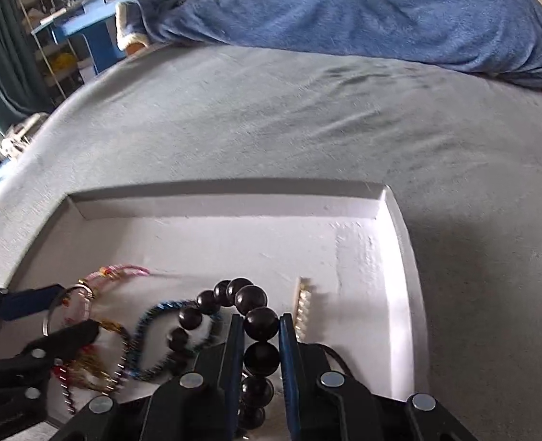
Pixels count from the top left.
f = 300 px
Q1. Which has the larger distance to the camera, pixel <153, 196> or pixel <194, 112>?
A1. Pixel <194, 112>.

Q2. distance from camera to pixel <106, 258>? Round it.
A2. Around 22 centimetres.

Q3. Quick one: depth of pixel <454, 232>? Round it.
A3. Around 21 centimetres.

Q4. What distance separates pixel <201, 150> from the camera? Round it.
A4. Around 33 centimetres.

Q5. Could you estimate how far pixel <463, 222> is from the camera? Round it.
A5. Around 22 centimetres.

